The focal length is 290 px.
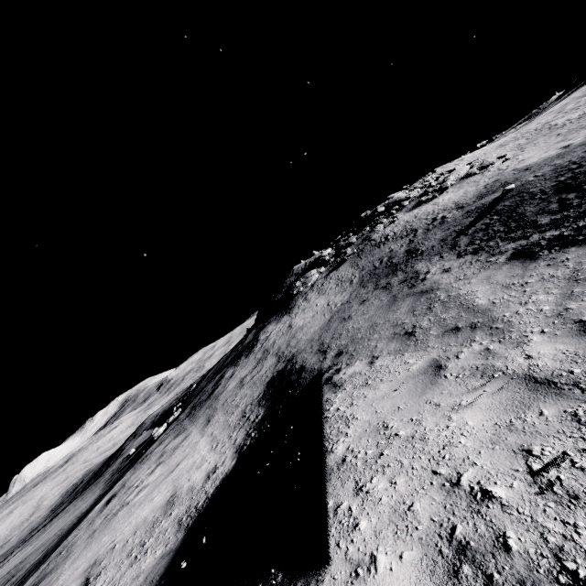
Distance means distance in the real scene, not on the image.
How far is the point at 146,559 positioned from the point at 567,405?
332 inches

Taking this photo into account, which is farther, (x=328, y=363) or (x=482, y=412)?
(x=328, y=363)

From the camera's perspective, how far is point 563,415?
2.48 m

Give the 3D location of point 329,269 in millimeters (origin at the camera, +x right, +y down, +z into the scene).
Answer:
(2885, -1863, 23375)

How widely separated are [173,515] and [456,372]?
7.80 metres

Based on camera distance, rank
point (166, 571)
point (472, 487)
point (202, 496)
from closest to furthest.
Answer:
point (472, 487)
point (166, 571)
point (202, 496)

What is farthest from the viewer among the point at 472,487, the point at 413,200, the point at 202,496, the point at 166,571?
the point at 413,200

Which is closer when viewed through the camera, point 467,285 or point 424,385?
point 424,385

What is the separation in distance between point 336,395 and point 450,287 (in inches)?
163

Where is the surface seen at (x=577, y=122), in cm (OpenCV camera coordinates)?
(1578, -948, 1627)

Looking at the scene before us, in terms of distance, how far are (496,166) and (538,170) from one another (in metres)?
8.71

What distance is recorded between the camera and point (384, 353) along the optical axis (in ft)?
22.7

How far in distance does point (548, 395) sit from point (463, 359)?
1641mm

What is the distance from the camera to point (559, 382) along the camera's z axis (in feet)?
9.45

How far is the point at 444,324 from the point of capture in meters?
6.07

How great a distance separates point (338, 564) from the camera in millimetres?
2172

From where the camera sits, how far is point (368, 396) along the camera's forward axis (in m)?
4.96

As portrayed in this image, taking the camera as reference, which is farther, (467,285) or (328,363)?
(328,363)

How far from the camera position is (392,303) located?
388 inches

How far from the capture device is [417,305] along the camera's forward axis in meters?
8.05

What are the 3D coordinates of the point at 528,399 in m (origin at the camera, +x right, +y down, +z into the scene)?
(2.30, 1.04, 2.86)

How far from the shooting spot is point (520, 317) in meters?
4.56

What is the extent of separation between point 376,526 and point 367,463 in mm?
866
